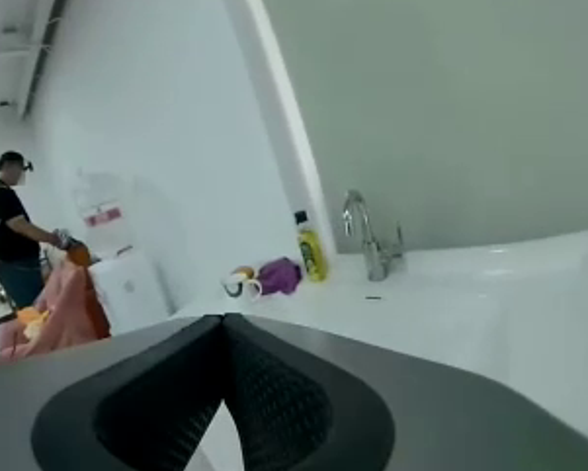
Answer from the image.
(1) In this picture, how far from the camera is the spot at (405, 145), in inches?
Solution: 32.3 in
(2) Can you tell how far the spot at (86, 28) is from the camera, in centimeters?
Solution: 120.8 cm
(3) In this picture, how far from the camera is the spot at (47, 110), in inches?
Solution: 78.4 in
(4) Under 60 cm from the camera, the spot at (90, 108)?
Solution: No
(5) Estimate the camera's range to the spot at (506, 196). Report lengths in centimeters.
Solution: 72.8 cm
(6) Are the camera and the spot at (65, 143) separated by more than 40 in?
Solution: Yes
